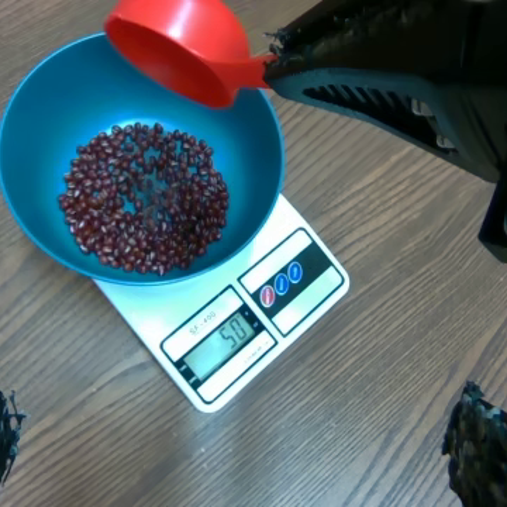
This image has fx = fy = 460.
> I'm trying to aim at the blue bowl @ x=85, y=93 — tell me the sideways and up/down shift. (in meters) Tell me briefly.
Approximately 0.101 m to the left and 0.034 m up.
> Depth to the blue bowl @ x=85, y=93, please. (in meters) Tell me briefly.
That's 0.307 m.
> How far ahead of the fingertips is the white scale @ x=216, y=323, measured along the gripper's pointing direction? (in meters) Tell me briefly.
The white scale @ x=216, y=323: 0.202 m.
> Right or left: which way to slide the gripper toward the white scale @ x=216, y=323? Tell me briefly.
From what I can see, left.
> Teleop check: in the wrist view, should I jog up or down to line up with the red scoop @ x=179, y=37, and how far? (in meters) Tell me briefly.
Offset is 0.070 m up.
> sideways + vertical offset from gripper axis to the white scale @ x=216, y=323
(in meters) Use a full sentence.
Move the gripper 0.014 m to the left and 0.116 m down.
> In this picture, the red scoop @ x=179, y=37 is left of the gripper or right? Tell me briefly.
Looks like left.
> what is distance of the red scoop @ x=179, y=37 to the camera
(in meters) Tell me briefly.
It's about 0.173 m away.
